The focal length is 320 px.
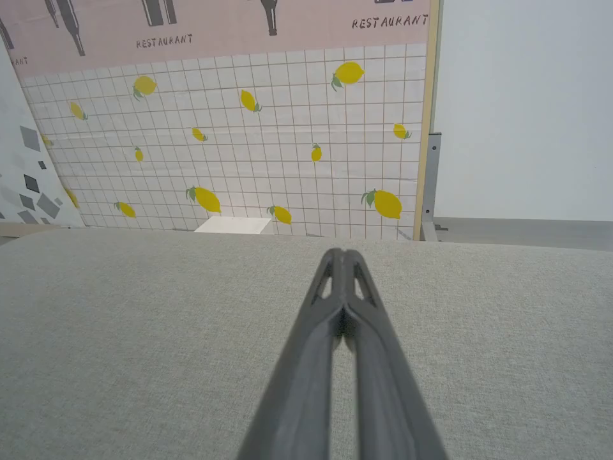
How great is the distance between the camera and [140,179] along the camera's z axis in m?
1.119

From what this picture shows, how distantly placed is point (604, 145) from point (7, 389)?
132.5cm

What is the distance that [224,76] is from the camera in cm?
87.4

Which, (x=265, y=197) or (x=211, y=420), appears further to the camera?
(x=265, y=197)

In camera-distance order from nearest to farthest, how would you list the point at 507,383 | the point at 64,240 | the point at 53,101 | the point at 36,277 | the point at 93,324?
the point at 507,383 < the point at 93,324 < the point at 36,277 < the point at 64,240 < the point at 53,101

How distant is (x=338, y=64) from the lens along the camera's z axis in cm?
78.5

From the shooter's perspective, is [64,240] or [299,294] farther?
[64,240]

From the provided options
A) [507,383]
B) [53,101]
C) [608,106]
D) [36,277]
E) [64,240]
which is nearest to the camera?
[507,383]

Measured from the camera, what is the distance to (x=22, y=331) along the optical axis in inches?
13.23

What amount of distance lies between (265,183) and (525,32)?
840 millimetres

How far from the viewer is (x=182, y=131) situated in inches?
38.84

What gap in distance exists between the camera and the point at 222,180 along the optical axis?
40.83 inches

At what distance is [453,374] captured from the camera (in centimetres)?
23.2

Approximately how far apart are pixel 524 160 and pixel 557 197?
176 mm

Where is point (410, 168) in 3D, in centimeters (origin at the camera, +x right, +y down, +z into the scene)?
(29.1, -17.2, 85.4)

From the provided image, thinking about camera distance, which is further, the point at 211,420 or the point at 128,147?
the point at 128,147

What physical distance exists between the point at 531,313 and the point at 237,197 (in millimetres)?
905

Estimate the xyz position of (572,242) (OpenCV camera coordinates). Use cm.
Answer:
(90.0, 4.3, 98.1)

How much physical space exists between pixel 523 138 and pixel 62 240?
1161 mm

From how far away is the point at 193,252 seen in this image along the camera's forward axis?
1.482ft

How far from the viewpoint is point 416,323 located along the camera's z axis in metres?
0.282

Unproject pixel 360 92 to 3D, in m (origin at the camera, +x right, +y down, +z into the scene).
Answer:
(0.141, -0.355, 0.802)

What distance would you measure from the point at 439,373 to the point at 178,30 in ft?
3.231
